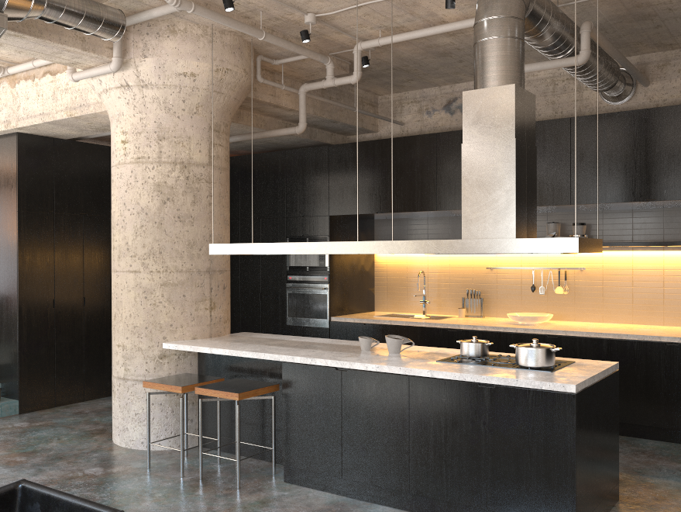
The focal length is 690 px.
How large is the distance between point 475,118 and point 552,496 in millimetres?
2401

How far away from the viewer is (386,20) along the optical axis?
617cm

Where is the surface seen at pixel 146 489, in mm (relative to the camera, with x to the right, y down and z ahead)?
(-1404, 1689, 5013)

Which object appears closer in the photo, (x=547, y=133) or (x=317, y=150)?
(x=547, y=133)

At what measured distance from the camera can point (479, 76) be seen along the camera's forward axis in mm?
4561

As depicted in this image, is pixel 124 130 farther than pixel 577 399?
Yes

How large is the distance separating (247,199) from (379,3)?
3.90 metres

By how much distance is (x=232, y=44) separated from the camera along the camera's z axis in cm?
612

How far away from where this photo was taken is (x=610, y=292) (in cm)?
735

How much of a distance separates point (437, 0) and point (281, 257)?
403 cm

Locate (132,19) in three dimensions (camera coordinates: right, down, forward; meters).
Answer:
(-1.66, -1.89, 5.55)

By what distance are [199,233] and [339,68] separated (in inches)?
96.8

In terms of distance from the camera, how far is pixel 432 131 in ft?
28.3

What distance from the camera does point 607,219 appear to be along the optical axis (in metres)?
7.37

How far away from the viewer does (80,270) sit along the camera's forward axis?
26.4 feet

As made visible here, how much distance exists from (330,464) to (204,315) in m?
1.98

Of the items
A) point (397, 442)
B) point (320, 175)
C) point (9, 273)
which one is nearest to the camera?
point (397, 442)

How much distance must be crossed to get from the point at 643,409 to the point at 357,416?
3.06 meters

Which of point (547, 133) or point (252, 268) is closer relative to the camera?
point (547, 133)

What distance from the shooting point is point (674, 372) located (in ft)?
19.9

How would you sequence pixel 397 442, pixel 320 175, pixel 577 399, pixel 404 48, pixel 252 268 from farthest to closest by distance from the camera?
pixel 252 268, pixel 320 175, pixel 404 48, pixel 397 442, pixel 577 399

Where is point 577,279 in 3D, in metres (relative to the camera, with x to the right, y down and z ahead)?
(2.63, 0.26, 7.56)

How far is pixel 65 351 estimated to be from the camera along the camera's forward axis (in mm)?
7882
